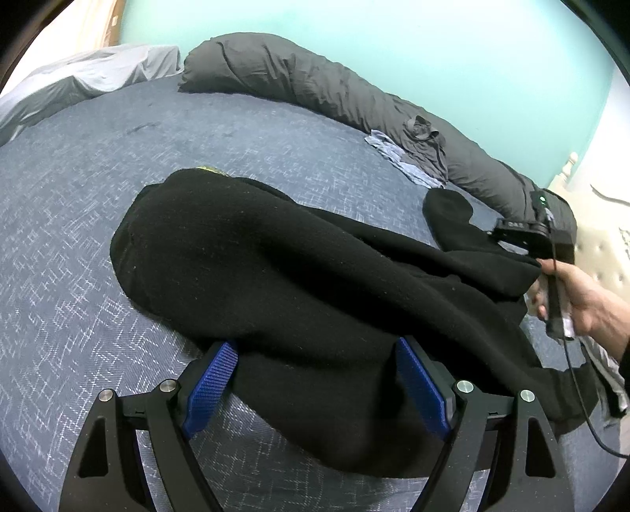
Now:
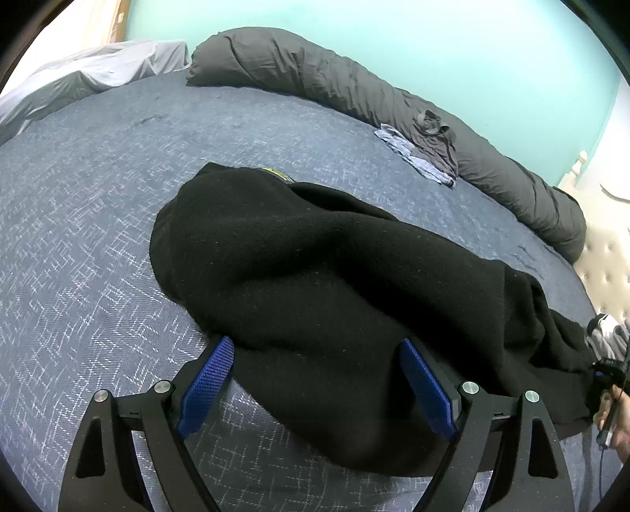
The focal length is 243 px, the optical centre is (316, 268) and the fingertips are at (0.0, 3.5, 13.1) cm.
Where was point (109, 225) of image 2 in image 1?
[105, 238]
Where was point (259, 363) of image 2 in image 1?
[257, 371]
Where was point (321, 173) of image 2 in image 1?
[311, 183]
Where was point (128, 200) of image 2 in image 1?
[122, 212]
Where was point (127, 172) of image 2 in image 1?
[121, 183]
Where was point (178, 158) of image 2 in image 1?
[170, 168]
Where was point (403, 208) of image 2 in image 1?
[393, 216]
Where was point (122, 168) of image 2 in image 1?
[116, 178]
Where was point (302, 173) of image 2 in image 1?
[293, 183]
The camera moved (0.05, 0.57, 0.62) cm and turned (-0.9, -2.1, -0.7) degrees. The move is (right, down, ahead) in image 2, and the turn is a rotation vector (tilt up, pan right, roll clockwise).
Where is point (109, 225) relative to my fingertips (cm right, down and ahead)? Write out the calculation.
In image 1: (105, 238)
Lens distortion: too large to triangulate
Depth by eye ≈ 14.0 cm
Right of the camera ≈ -16.6 cm
Down from the camera ≈ -3.4 cm
Offset = (right, down, depth) - fingertips = (-16.6, -3.4, 14.0) - (0.0, 3.5, 13.1) = (-16.6, -6.9, 0.9) cm
If I closed now, would that point be between the fingertips? no
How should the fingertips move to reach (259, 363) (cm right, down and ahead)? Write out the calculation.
In image 1: (257, 371)
Lens distortion: small
With the camera's turn undone = (257, 371) rotated by (0.9, 2.1, 0.7) degrees = (265, 365)
Disparity in x = 265 - 259 = 6 px, too small to triangulate
Depth by eye ≈ 11.8 cm
Right of the camera ≈ -3.0 cm
Down from the camera ≈ 5.0 cm
Offset = (right, down, depth) - fingertips = (-3.0, 5.0, 11.8) - (0.0, 3.5, 13.1) = (-3.0, 1.5, -1.3) cm
If I closed now, would that point be between the fingertips? maybe
